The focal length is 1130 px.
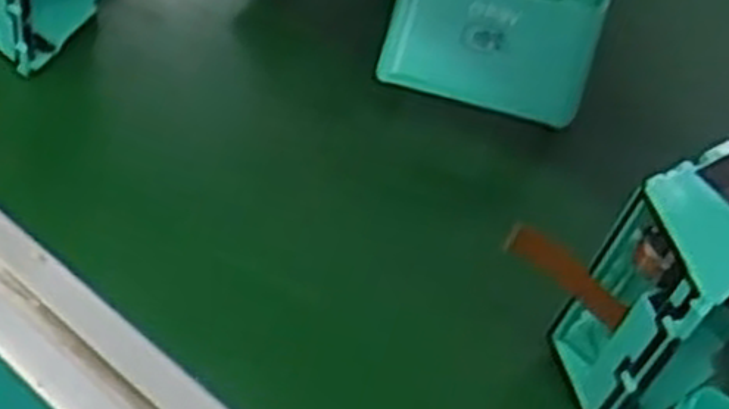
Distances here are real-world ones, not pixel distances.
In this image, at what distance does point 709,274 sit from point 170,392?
0.506 ft

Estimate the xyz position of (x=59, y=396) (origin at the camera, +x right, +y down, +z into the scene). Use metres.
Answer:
(-0.089, 0.056, 0.326)

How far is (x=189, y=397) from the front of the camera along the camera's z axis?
0.330 m

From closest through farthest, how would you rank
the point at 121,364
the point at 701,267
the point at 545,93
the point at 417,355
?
the point at 701,267
the point at 121,364
the point at 545,93
the point at 417,355

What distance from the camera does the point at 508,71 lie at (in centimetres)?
43.2

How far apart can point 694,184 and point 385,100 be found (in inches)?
6.43

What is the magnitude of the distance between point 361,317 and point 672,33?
21.3 cm

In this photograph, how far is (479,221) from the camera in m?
0.448

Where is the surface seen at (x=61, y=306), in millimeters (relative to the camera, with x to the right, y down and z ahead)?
(-96, 32, 352)

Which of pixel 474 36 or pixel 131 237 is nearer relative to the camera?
pixel 474 36

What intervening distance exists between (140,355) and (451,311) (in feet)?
0.531

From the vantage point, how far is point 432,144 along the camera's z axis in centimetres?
44.7

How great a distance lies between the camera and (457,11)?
435mm

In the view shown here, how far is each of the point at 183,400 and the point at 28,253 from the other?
0.262 feet

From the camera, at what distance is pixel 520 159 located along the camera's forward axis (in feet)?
1.438

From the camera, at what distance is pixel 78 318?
34.9 centimetres

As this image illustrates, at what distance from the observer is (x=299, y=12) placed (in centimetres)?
49.7

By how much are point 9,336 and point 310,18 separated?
21.2cm

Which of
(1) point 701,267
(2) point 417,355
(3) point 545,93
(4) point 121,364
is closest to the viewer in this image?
(1) point 701,267

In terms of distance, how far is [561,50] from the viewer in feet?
1.398

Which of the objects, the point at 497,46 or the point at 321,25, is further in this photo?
the point at 321,25

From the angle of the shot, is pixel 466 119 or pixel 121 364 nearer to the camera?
pixel 121 364

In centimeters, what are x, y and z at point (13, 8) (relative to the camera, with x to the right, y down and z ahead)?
(-13.6, -7.7, 42.9)
